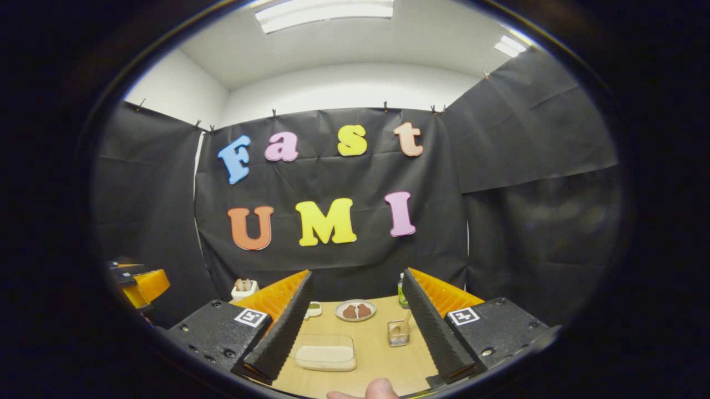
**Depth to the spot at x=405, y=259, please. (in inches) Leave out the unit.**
42.3

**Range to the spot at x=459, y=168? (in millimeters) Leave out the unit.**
1153

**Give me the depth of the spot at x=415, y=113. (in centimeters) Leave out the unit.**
127.7

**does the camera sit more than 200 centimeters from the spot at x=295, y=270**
No

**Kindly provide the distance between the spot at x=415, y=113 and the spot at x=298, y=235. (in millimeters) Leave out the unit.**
1413

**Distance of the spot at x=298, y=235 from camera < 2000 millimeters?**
Yes

